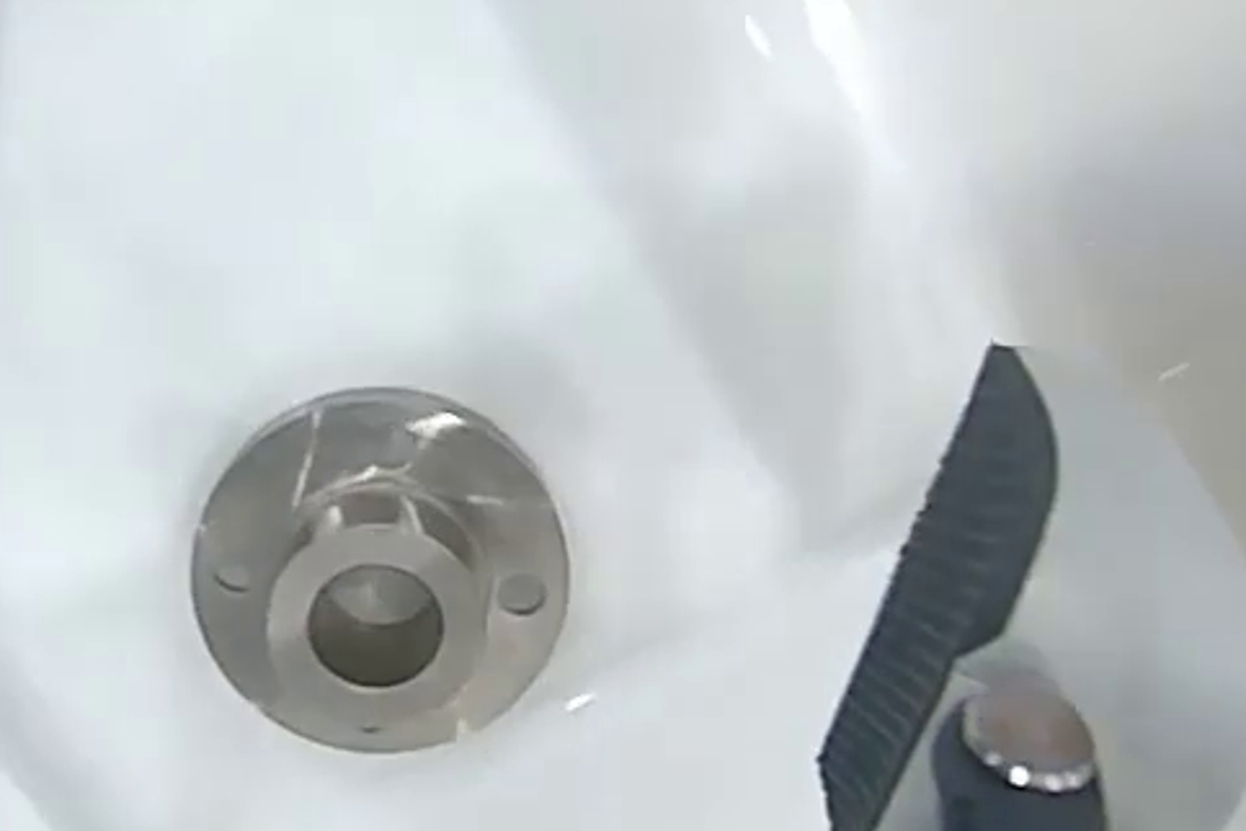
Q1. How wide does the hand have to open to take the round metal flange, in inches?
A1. 2.2 in

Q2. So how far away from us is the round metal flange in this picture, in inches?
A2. 7.5 in

